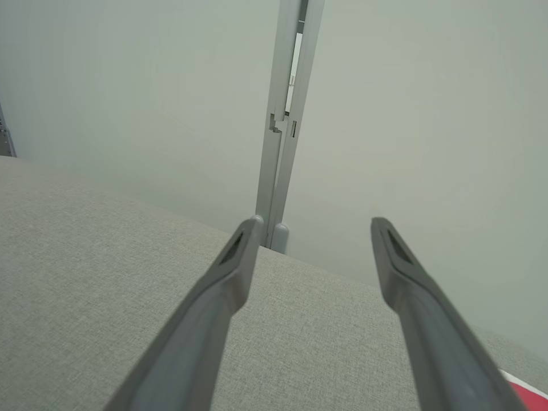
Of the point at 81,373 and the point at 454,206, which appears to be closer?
the point at 81,373

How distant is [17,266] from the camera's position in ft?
1.08

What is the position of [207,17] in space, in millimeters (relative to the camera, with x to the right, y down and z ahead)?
(-136, -387, 588)

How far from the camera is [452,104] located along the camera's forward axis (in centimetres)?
46.8

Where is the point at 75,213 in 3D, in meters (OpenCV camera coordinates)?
(-0.284, 0.012, 0.431)

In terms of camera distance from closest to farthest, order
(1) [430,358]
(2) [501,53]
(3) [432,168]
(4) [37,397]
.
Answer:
(1) [430,358], (4) [37,397], (2) [501,53], (3) [432,168]

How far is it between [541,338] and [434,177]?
0.47 meters

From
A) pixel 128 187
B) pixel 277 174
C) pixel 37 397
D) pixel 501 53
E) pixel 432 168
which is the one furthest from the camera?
pixel 128 187

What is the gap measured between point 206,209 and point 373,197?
45.7cm

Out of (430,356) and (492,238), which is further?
(492,238)

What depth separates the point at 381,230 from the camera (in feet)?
0.32

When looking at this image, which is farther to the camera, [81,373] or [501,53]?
[501,53]

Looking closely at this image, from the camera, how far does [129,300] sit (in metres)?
0.31

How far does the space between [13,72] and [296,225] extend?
976 millimetres

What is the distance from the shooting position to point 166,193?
2.779ft

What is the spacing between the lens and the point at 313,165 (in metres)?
0.63

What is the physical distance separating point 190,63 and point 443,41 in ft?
1.69

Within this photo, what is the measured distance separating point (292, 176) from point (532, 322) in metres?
0.64

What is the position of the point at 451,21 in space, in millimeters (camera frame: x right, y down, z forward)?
(289, -301, 422)

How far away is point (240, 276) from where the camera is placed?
0.09m

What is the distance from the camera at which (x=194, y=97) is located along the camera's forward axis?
67.9 cm

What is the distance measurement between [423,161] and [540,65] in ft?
0.76

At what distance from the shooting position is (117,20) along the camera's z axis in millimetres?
676
